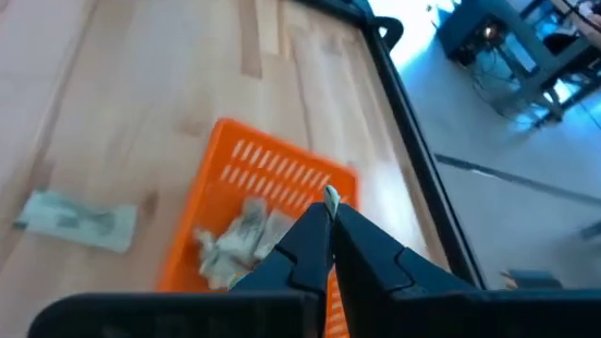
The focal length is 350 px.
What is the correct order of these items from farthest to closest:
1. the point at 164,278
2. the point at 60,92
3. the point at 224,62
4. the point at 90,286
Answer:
the point at 224,62
the point at 60,92
the point at 90,286
the point at 164,278

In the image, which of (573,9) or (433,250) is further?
(573,9)

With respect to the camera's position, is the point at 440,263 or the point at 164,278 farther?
the point at 440,263

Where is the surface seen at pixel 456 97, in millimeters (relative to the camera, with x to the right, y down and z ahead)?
(1270, -579, 2852)

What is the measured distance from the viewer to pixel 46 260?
7.73 inches

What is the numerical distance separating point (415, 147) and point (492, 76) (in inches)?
137.34

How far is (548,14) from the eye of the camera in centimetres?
315.1

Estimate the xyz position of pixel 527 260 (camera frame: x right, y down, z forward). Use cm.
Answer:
(127.2, 50.9, 196.9)

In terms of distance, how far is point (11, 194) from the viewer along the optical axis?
206 mm

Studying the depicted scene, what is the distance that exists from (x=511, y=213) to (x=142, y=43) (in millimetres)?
2404

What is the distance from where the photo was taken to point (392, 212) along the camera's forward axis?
13.83 inches

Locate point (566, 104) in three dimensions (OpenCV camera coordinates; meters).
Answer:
(2.425, -0.588, 3.164)

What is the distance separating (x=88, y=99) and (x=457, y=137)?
251.3 centimetres

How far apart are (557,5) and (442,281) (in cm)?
380.8

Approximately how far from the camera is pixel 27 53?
26.3cm

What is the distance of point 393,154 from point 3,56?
363 millimetres

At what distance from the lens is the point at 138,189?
244 millimetres

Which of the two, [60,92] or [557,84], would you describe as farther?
[557,84]

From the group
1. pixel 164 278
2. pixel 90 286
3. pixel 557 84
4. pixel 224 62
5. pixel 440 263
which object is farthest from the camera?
pixel 557 84

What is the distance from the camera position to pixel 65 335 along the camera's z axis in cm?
3.7

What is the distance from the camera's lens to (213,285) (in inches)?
8.50

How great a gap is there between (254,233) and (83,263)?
102 mm

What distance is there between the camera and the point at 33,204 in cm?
20.2
